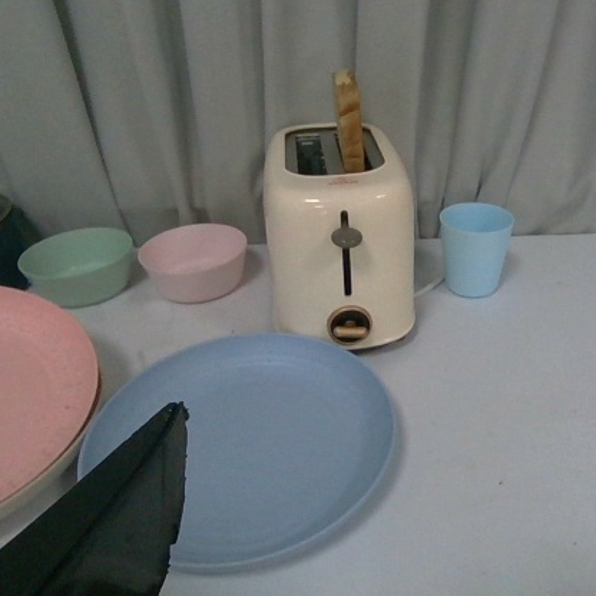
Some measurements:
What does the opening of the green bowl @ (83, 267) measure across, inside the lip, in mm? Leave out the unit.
105
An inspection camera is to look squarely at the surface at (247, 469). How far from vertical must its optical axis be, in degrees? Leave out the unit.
0
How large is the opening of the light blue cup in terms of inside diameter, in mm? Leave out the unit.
77
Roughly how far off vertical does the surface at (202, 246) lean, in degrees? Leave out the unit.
33
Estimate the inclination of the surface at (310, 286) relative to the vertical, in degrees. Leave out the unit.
3
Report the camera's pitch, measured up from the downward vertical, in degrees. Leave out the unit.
57
